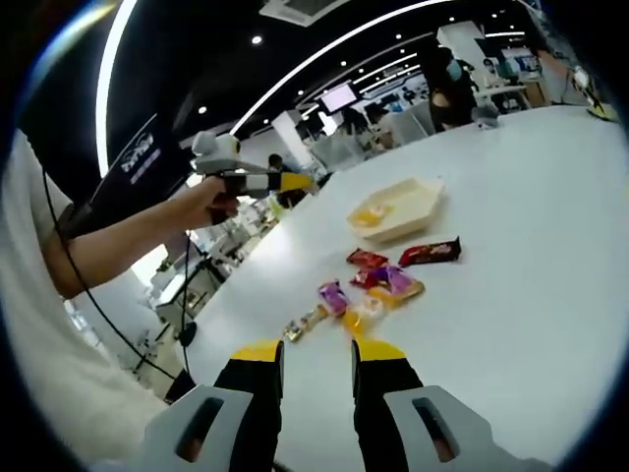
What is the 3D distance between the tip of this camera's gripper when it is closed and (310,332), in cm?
17.1

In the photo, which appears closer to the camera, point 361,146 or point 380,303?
point 380,303

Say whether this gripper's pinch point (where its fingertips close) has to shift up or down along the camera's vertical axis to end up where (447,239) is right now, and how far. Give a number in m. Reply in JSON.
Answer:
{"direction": "up", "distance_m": 0.061}

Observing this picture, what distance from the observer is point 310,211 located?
2.666 feet

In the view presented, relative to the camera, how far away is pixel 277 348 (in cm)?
9.2

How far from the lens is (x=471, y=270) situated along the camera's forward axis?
0.657 ft

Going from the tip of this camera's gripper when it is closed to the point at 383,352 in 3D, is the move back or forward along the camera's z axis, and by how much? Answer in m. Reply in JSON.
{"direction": "back", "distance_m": 0.042}

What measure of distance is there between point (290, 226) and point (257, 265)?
220mm

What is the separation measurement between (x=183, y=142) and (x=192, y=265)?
13.201ft

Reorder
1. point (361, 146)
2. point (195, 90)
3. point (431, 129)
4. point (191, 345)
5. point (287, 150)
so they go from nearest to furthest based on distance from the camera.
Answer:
point (191, 345), point (431, 129), point (361, 146), point (195, 90), point (287, 150)

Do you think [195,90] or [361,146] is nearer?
[361,146]

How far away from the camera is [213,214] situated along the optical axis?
311mm

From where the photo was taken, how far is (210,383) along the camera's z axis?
0.910 ft

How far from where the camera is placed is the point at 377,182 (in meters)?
0.66

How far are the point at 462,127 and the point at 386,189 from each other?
67.5cm

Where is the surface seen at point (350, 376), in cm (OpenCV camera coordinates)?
(3.5, 14.2, 18.8)

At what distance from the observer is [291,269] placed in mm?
484

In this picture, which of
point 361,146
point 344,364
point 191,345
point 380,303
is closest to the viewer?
point 344,364

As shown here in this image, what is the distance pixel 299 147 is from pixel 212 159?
5.19 metres

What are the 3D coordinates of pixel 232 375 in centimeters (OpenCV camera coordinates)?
(-3.5, 5.4, 6.8)

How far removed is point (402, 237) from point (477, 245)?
13.9 centimetres

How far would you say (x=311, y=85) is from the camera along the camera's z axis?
418.8 cm

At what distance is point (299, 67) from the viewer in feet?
9.24

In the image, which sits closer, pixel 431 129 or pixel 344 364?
pixel 344 364

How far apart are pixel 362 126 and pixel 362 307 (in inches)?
80.11

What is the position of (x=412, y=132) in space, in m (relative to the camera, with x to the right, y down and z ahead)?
(0.847, -1.000, 1.543)

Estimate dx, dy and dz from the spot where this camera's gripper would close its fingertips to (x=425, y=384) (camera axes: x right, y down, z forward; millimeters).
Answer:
(84, 71, 8)
